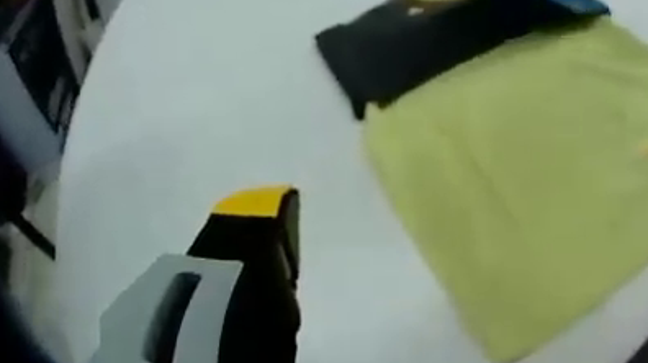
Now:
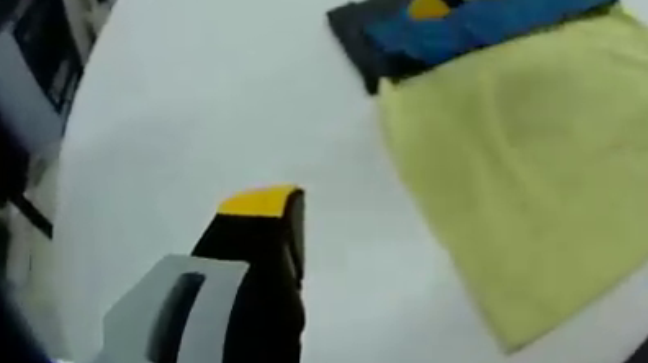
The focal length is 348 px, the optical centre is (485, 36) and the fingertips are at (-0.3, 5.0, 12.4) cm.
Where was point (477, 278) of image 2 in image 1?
[466, 297]
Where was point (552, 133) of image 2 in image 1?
[540, 150]
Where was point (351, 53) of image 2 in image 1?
[338, 76]
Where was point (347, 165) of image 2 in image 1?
[337, 187]
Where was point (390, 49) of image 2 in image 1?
[377, 71]
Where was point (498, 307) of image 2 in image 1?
[487, 324]
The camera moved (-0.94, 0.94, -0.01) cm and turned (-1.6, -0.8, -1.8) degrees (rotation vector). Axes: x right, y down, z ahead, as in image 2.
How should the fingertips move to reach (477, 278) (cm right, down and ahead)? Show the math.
In image 1: (466, 297)
Lens distortion: too large to triangulate
Depth by eye ≈ 18.4 cm
Right of the camera ≈ -0.5 cm
Down from the camera ≈ 15.6 cm
Offset = (right, down, depth) - fingertips = (-0.5, 15.6, 18.4) - (-0.3, 5.0, 12.4) = (-0.2, 10.6, 6.0) cm
Would closing now pinch that exact spot? no
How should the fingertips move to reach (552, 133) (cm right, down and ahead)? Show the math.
In image 1: (540, 150)
Lens distortion: small
Corrected for the turn = (540, 150) rotated by (1.6, 0.8, 1.8) degrees = (541, 141)
Shift in x = 541 - 552 = -11 px
Pixels from centre = 541 - 485 = 56 px
Depth = (focal length × move right - pixels from centre × move ahead) / shift = (348 × (-0.94) - 56 × (-0.01)) / (-11) = (-327.12 - (-0.56)) / (-11) = -326.56 / (-11) = 29.7 cm
Right of the camera ≈ 6.0 cm
Down from the camera ≈ 8.6 cm
Offset = (right, down, depth) - fingertips = (6.0, 8.6, 29.7) - (-0.3, 5.0, 12.4) = (6.3, 3.6, 17.3) cm
Would closing now pinch that exact spot? no
